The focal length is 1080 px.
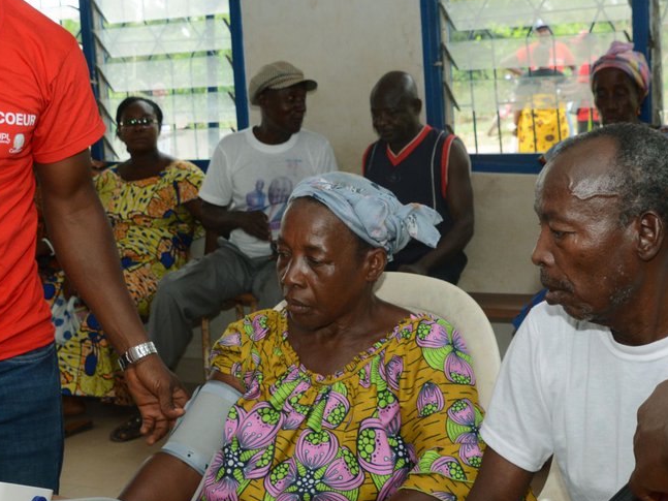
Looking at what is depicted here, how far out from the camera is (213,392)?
2214 mm

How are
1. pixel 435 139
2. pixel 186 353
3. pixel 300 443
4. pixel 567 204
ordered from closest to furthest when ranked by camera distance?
pixel 567 204 → pixel 300 443 → pixel 435 139 → pixel 186 353

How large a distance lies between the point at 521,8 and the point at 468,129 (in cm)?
63

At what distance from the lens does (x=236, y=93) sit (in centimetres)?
583

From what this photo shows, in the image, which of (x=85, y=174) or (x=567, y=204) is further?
(x=85, y=174)

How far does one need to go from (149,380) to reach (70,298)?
11.2 feet

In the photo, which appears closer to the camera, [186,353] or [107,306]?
[107,306]

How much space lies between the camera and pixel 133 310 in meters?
2.15

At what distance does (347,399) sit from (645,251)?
2.27ft

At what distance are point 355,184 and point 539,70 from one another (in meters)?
2.96

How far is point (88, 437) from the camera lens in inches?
199

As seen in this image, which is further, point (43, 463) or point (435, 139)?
point (435, 139)

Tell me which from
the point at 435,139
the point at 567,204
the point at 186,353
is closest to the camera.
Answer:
the point at 567,204

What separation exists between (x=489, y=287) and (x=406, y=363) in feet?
10.5

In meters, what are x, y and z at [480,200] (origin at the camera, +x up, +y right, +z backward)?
(0.24, 0.71, -5.21)

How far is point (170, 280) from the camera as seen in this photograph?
5069 mm

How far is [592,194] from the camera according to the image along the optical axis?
1.71 metres

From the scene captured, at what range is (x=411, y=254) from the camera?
481cm

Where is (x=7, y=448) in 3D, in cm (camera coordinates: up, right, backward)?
(-37, -61, -205)

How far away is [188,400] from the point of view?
2086mm

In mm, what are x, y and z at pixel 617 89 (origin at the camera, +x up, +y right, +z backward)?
(662, 1167, -4428)

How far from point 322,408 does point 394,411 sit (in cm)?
14

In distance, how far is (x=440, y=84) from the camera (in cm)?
527
